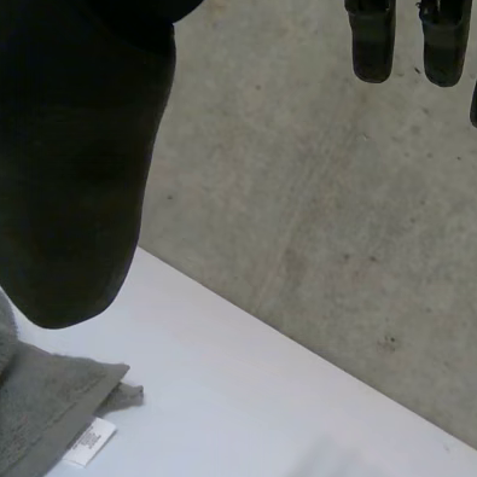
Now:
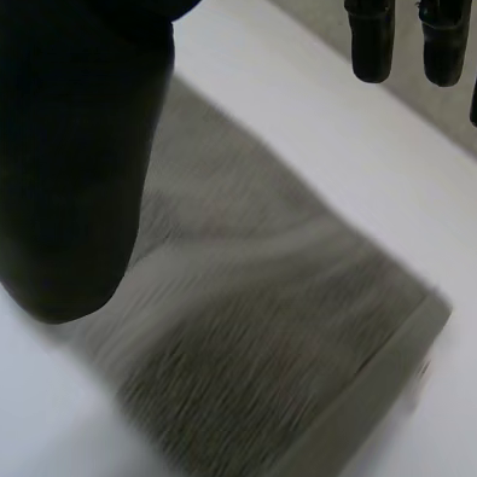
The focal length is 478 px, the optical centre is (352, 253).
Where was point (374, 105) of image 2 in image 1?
[278, 361]
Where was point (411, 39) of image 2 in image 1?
[302, 290]
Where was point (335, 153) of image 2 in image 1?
[249, 441]
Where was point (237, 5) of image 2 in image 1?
[134, 282]
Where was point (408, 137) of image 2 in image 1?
[315, 388]
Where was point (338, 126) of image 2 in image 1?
[248, 402]
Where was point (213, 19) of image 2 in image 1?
[112, 311]
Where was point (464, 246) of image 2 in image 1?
out of view
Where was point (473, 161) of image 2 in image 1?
[378, 394]
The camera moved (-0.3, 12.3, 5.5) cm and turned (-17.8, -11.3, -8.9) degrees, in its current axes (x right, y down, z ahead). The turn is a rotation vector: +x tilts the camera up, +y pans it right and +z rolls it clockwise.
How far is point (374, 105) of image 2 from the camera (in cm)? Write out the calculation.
In image 1: (278, 361)
Lens distortion: small
Without the rotation = (278, 361) rotated by (17.8, 11.3, 8.9) degrees = (370, 205)
Disparity in y = 205 - 105 = 100 px
Pixels from centre = 205 - 253 = -48 px
Depth = (focal length * move down - pixels from centre * move ahead) / disparity = (478 * 12.3 - (-48) * 5.5) / 100 = (5879.4 - (-264)) / 100 = 6143.4 / 100 = 61.4 cm
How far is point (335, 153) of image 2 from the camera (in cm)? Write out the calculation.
In image 1: (249, 441)
Lens distortion: small
Without the rotation = (249, 441) rotated by (17.8, 11.3, 8.9) degrees = (334, 272)
Disparity in y = 272 - 153 = 119 px
Pixels from centre = 272 - 253 = 19 px
Depth = (focal length * move down - pixels from centre * move ahead) / disparity = (478 * 12.3 - 19 * 5.5) / 119 = (5879.4 - 104.5) / 119 = 5774.9 / 119 = 48.5 cm
